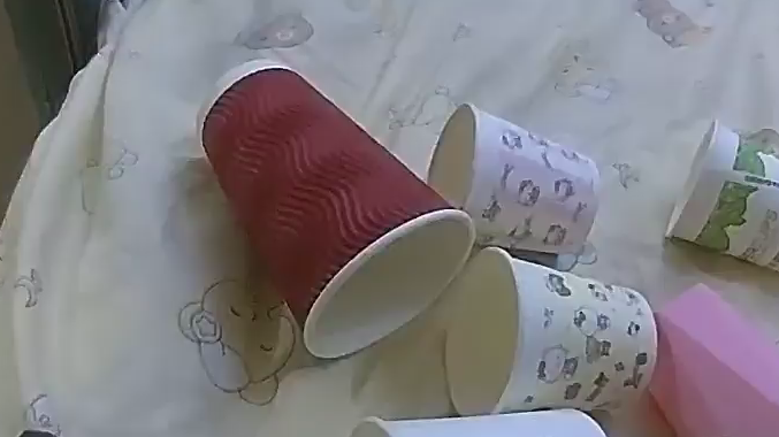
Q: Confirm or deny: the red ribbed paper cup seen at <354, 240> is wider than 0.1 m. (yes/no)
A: no
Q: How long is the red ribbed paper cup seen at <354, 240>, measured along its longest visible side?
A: Around 0.139 m long.
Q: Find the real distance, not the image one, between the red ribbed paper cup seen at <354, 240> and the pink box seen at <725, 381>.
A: About 0.158 m.
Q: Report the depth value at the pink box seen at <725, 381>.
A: Depth: 0.254 m.
